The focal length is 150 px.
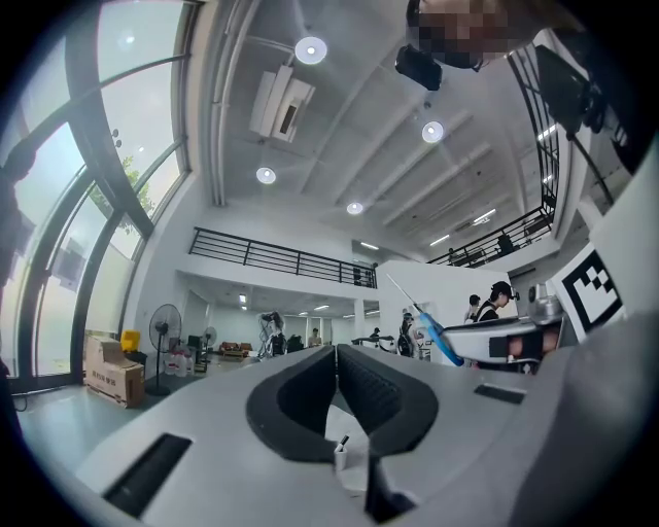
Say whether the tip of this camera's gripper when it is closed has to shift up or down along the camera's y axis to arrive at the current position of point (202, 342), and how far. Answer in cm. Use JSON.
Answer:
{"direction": "down", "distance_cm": 247.3}

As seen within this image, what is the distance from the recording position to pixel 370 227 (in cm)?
629.1

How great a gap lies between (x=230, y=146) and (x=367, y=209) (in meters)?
5.079

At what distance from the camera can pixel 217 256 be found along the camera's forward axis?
347.9 centimetres

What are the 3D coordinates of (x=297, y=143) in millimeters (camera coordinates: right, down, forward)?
(-930, -3348, 3560)

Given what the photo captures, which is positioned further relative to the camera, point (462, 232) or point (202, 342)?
point (462, 232)

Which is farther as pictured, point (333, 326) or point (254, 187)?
point (333, 326)

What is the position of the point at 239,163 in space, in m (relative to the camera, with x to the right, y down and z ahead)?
(-2.745, -3.078, 3.761)

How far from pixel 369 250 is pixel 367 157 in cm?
389.5

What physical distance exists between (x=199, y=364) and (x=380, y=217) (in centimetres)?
830.0

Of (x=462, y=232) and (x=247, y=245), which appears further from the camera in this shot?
(x=462, y=232)

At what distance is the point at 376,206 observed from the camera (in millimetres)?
5691

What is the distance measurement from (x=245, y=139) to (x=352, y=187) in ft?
11.913

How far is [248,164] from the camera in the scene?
12.686ft

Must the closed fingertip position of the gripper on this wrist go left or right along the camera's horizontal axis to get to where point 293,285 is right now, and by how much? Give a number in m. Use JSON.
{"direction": "left", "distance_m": 0.970}

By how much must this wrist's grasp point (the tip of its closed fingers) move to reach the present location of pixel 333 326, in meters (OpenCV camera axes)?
(0.095, 3.087, 7.524)

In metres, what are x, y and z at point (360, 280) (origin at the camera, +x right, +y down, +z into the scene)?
(1.043, 0.524, 5.357)

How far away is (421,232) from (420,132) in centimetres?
455.9

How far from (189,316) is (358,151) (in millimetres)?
7296

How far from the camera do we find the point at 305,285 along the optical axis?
4106 mm

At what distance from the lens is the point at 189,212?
2.829 metres

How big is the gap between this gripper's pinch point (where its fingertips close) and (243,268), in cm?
396.9

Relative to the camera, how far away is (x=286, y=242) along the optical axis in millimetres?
4493

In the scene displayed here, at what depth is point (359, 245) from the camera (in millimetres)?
6626

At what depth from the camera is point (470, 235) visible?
6.331m
